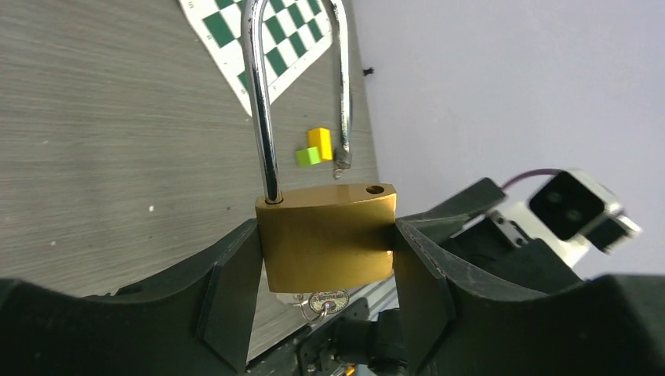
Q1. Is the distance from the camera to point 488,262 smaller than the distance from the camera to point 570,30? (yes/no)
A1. yes

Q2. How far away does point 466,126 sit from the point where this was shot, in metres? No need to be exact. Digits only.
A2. 0.70

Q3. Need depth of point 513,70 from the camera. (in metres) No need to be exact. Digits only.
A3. 0.65

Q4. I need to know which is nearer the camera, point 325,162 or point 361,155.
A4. point 325,162

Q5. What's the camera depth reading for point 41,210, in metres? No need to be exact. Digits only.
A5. 0.25

